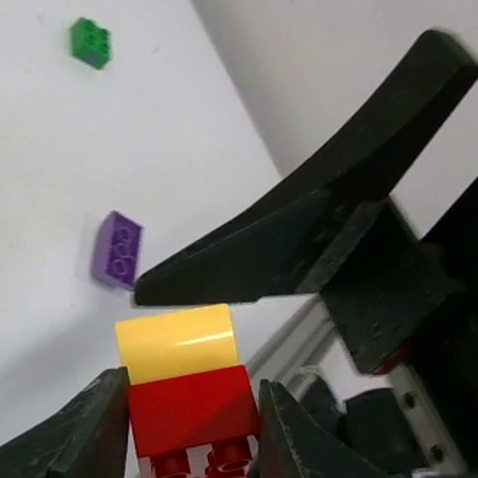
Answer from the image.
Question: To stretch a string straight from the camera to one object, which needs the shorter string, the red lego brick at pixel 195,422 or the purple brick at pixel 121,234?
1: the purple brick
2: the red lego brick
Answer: 2

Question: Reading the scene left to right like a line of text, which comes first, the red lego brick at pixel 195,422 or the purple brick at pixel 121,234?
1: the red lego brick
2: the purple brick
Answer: 2

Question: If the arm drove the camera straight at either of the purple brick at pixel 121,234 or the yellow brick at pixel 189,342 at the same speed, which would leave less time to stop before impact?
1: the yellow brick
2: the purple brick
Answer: 1

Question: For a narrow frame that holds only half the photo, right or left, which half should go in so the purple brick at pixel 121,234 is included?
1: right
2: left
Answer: 2

